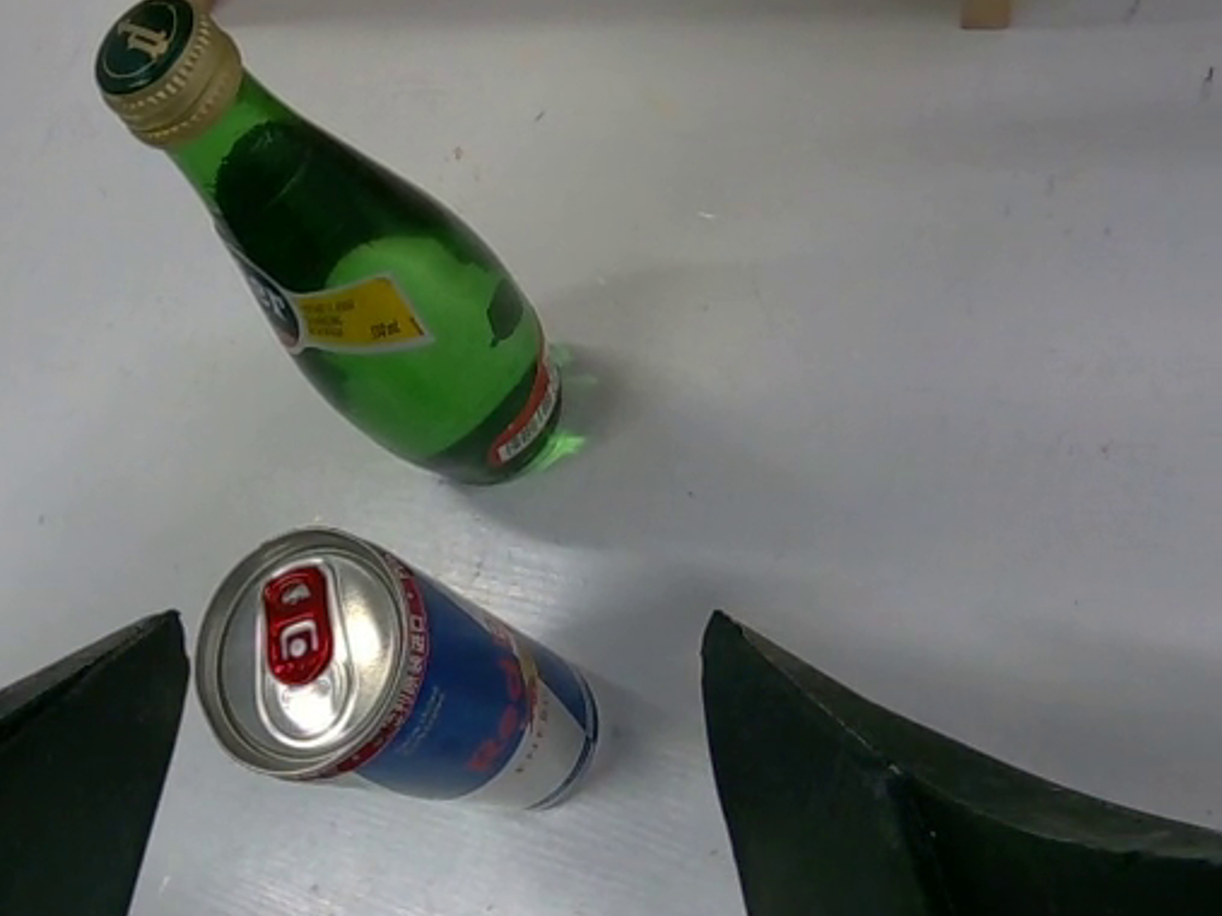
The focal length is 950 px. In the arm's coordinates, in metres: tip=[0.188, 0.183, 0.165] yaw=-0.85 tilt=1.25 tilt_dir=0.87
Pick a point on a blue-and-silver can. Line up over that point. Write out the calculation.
Blue-and-silver can: at (432, 700)
Where the gripper would land: (684, 749)
Gap right in the picture ≈ -0.022 m
Gap up in the picture ≈ -0.002 m
Picture right, in the arm's axes = (cos(yaw), sin(yaw)) = (cos(-0.85), sin(-0.85)) = (0.660, -0.751)
Picture up, in the arm's axes = (-sin(yaw), cos(yaw)) = (0.751, 0.660)
Move = gap right × picture right + gap up × picture up = -0.022 × (0.660, -0.751) + (-0.002) × (0.751, 0.660) = (-0.016, 0.015) m
Goal = tip + move = (0.188, 0.183) + (-0.016, 0.015) = (0.172, 0.198) m
Length of the move = √((-0.016)² + 0.015²) = 0.022 m
Already lined up (within 0.02 m)? 0.022 ≥ 0.02, so no
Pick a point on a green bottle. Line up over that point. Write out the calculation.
Green bottle: at (382, 316)
Where the gripper would land: (684, 749)
Gap right in the picture ≈ -0.046 m
Gap up in the picture ≈ 0.101 m
Picture right, in the arm's axes = (cos(yaw), sin(yaw)) = (cos(-0.85), sin(-0.85)) = (0.660, -0.751)
Picture up, in the arm's axes = (-sin(yaw), cos(yaw)) = (0.751, 0.660)
Move = gap right × picture right + gap up × picture up = -0.046 × (0.660, -0.751) + 0.101 × (0.751, 0.660) = (0.045, 0.101) m
Goal = tip + move = (0.188, 0.183) + (0.045, 0.101) = (0.233, 0.284) m
Length of the move = √(0.045² + 0.101²) = 0.111 m
Already lined up (within 0.02 m)? 0.111 ≥ 0.02, so no
